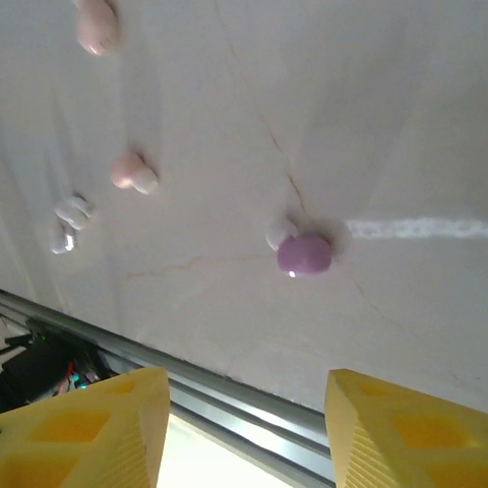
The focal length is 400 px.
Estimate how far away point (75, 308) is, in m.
0.394
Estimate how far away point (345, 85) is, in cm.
11.7
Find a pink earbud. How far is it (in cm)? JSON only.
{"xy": [98, 35], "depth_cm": 16.4}
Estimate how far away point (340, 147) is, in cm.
12.7
